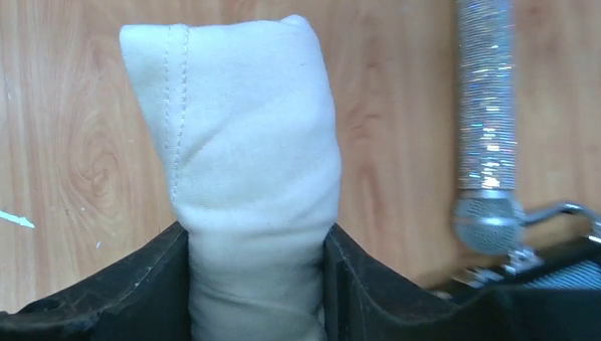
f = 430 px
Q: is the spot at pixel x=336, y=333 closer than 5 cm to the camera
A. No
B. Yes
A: A. No
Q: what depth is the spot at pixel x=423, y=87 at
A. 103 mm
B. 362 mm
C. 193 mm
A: B. 362 mm
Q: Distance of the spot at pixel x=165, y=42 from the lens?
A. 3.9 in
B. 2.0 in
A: A. 3.9 in
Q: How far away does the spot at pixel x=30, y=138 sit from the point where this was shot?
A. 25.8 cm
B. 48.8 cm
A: A. 25.8 cm
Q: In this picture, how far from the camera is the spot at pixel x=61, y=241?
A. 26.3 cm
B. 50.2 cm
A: A. 26.3 cm
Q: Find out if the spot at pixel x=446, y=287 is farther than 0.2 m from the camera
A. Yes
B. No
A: A. Yes
